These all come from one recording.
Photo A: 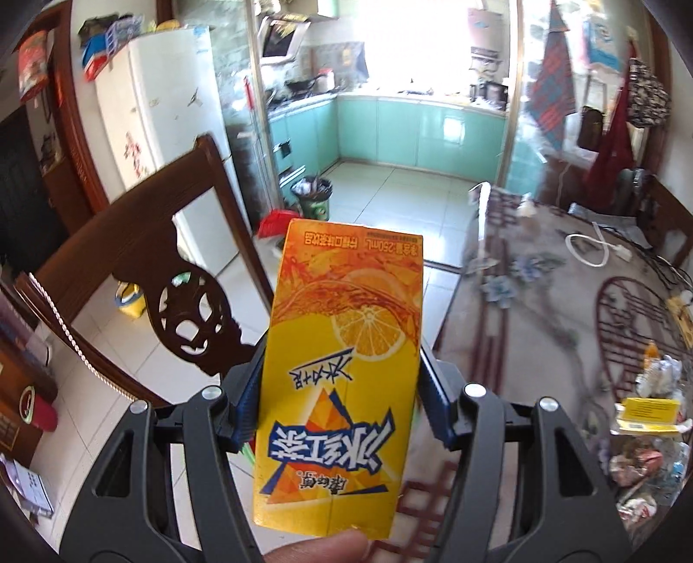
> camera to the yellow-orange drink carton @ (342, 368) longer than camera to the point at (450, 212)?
no
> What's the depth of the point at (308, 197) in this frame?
~1.65 m
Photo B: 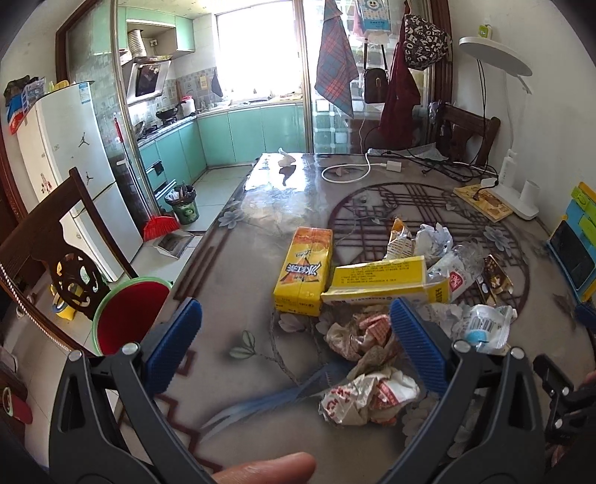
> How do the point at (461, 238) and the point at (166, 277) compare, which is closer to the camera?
the point at (461, 238)
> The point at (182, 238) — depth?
~1.66 m
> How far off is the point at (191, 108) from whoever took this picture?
~2.41 m
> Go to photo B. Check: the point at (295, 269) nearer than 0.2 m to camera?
no
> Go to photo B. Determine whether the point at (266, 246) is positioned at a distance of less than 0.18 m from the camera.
no
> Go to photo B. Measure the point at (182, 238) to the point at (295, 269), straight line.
~1.64 m
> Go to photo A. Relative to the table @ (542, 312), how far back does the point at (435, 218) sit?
~1.54 m
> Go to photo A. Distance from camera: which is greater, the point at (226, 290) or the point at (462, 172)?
the point at (462, 172)
